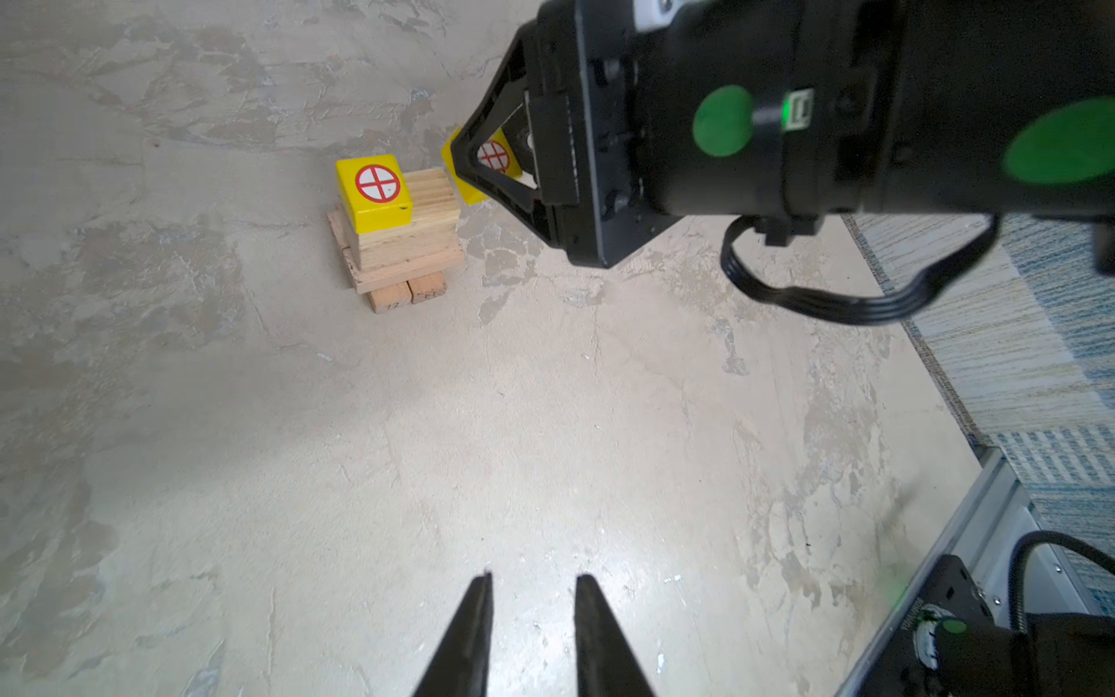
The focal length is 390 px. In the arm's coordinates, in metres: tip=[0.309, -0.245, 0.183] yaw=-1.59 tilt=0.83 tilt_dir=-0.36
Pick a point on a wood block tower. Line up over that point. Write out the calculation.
Wood block tower: at (400, 253)
Going straight down, the gripper lands at: (438, 502)
Offset right in the image ≈ -0.037 m
Offset up in the image ≈ 0.139 m
Image right, in the arm's axes = (cos(yaw), sin(yaw)) = (cos(-1.59), sin(-1.59)) = (-0.019, -1.000)
Image up, in the arm's axes = (-sin(yaw), cos(yaw)) = (1.000, -0.019)
Move = offset right × image right + offset up × image up = -0.037 × (-0.019, -1.000) + 0.139 × (1.000, -0.019) = (0.140, 0.034) m
Target = tip + move = (0.309, -0.245) + (0.140, 0.034) = (0.449, -0.211) m
Length of the move = √(0.140² + 0.034²) = 0.144 m
Lined up to begin with (within 0.02 m)? 0.144 ≥ 0.02, so no
